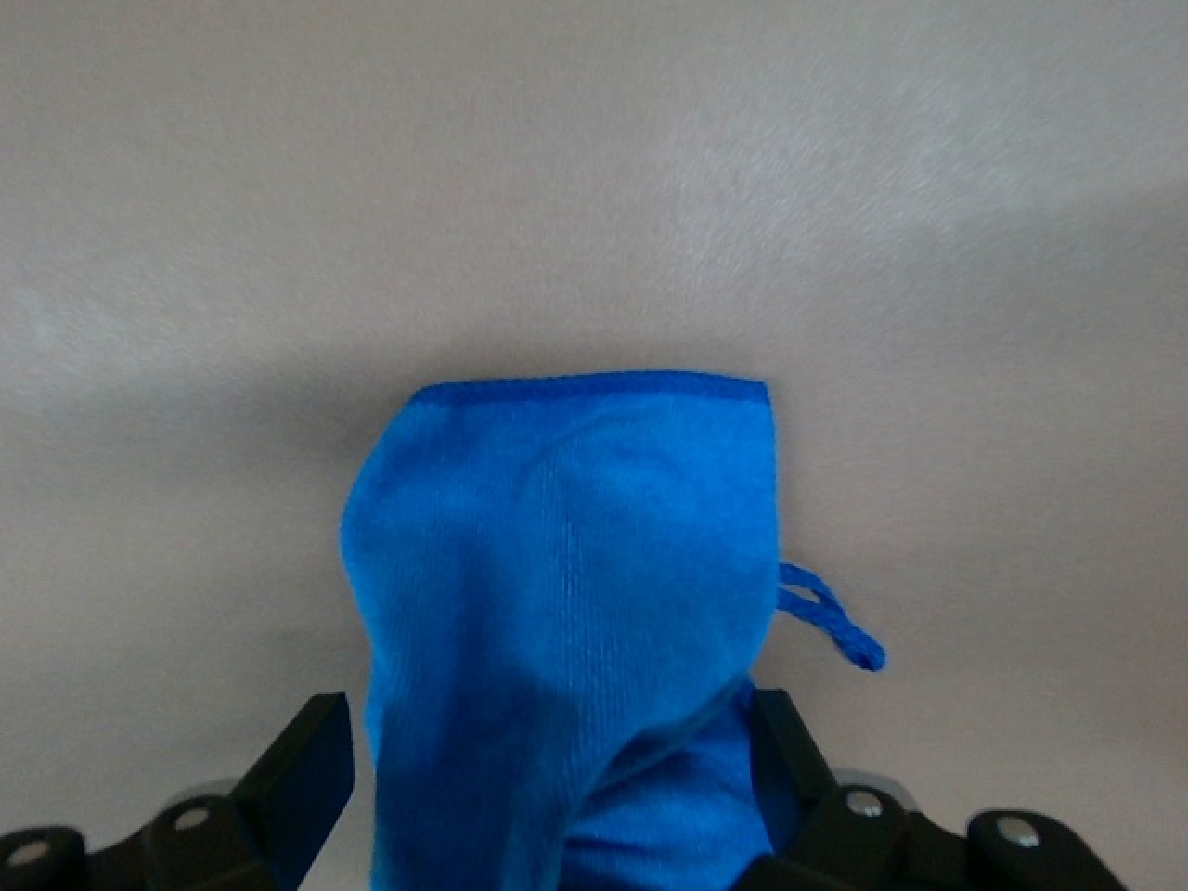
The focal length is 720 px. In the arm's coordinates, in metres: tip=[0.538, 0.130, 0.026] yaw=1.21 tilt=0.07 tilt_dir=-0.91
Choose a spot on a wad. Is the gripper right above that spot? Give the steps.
Wad: at (557, 596)
Spot straight below the gripper: (551, 709)
Error right in the picture: about 0.002 m
Error up in the picture: about 0.029 m
Picture right, in the arm's axes = (cos(yaw), sin(yaw)) = (cos(1.21), sin(1.21)) = (0.353, 0.936)
Picture up, in the arm's axes = (-sin(yaw), cos(yaw)) = (-0.936, 0.353)
Move = error right * picture right + error up * picture up = 0.002 * (0.353, 0.936) + 0.029 * (-0.936, 0.353) = (-0.026, 0.012) m
Target = tip + move = (0.538, 0.130) + (-0.026, 0.012) = (0.512, 0.142) m
Length of the move = sqrt((-0.026)^2 + 0.012^2) = 0.029 m
Lined up (within 0.02 m)? 0.029 >= 0.02, so no
